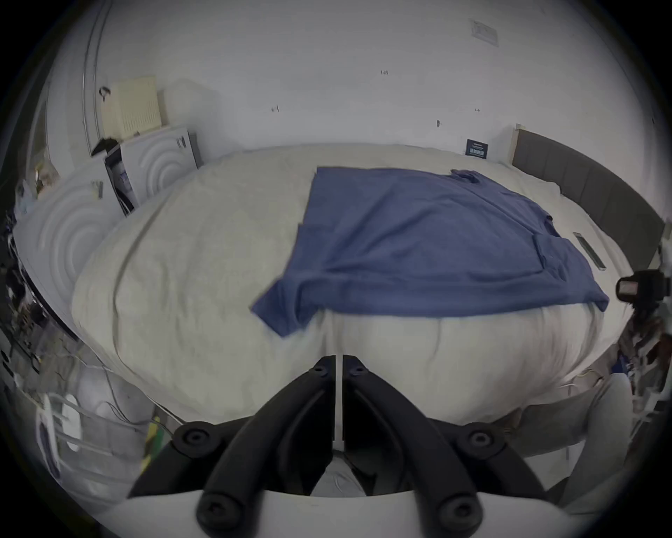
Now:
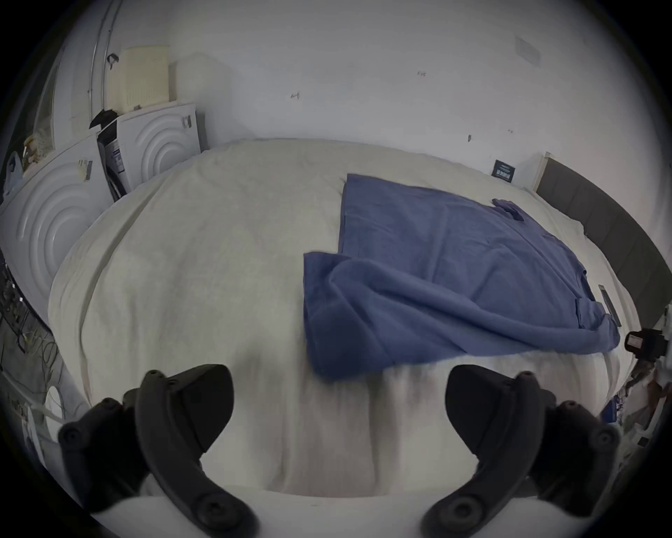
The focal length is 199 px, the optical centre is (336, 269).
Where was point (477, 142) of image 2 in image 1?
[446, 125]
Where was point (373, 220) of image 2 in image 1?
[333, 195]
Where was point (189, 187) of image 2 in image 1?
[194, 195]
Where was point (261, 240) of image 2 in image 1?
[254, 217]
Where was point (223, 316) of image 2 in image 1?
[230, 257]
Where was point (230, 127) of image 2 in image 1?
[220, 143]
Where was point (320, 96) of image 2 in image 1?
[297, 106]
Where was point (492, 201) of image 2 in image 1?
[451, 171]
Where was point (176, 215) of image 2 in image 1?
[189, 213]
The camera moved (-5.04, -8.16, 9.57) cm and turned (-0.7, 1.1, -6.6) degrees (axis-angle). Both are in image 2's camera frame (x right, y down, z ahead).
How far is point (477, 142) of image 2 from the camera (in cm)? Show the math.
In image 1: (446, 125)
Lens distortion: too large to triangulate
Estimated depth: about 79.0 cm
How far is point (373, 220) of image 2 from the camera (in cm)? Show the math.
In image 1: (333, 195)
Lens distortion: small
Corrected for the turn = (333, 195) rotated by (0.7, -1.1, 6.6) degrees = (338, 192)
Shift in x = 338 - 373 = -35 px
Pixels from centre = 338 - 336 = 2 px
Depth = (focal length * move right - pixels from centre * move ahead) / shift = (199 * (-5.04) - 2 * 9.57) / (-35) = (-1002.96 - 19.14) / (-35) = -1022.1 / (-35) = 29.2 cm
